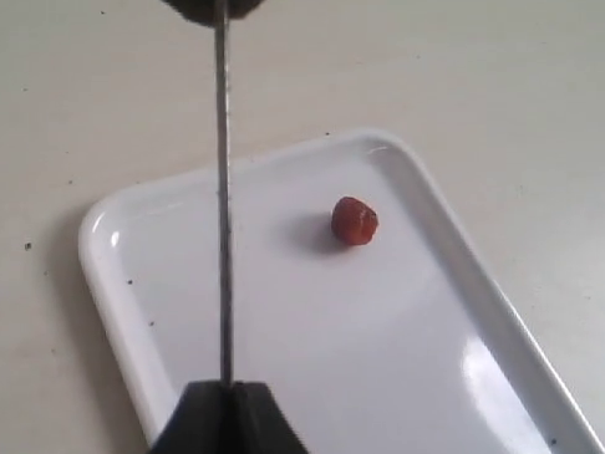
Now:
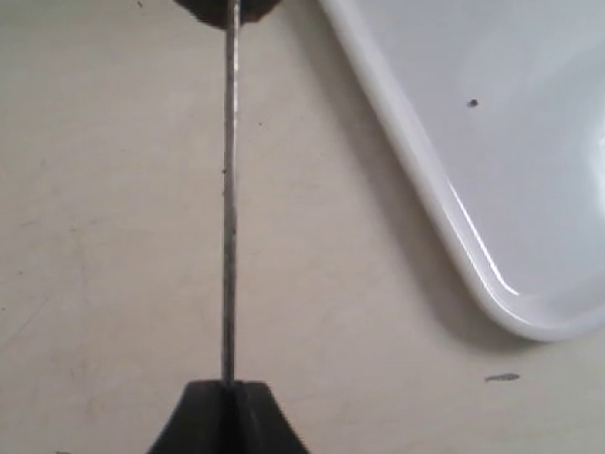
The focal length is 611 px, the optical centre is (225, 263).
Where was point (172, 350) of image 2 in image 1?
out of view
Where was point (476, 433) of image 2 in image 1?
out of view
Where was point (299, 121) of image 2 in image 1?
out of view
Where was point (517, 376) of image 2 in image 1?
out of view
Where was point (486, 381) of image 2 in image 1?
out of view
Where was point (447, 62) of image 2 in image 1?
out of view
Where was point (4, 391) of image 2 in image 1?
out of view
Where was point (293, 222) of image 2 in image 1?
out of view
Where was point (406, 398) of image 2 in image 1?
out of view
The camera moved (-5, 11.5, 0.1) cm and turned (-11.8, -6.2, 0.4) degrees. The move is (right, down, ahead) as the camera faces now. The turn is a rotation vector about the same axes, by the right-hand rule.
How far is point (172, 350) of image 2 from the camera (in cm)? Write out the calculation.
Same point in image 1: out of view, so can't triangulate
Depth by eye ≈ 22.3 cm
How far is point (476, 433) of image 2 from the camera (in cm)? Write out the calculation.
Same point in image 1: out of view, so can't triangulate
Depth by eye ≈ 22.8 cm
